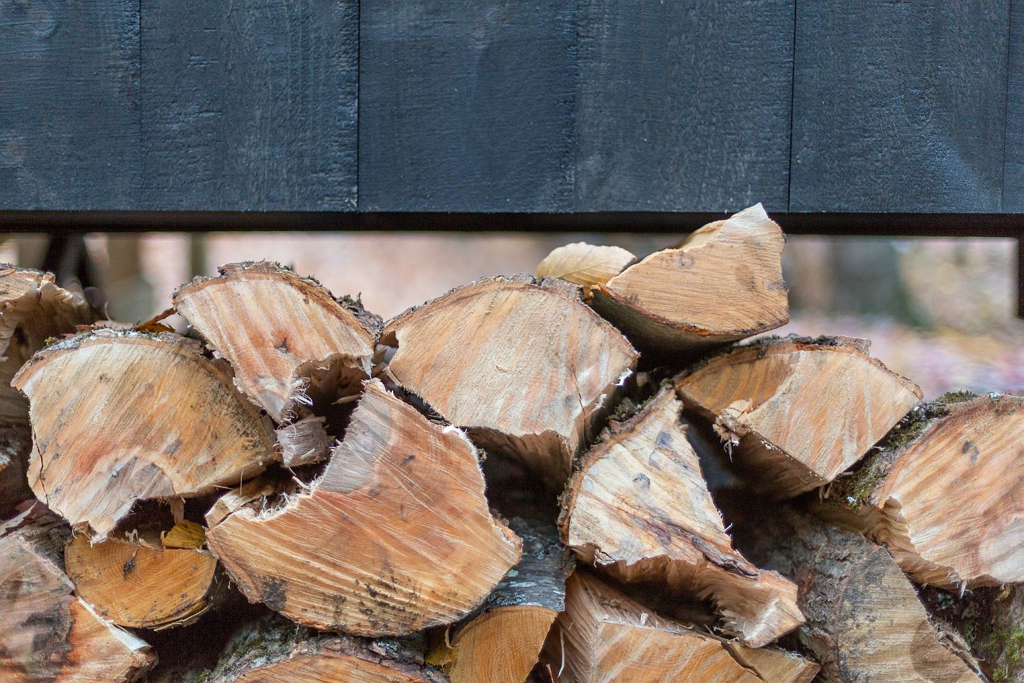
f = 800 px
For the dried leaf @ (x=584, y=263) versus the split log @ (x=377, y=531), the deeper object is the dried leaf.
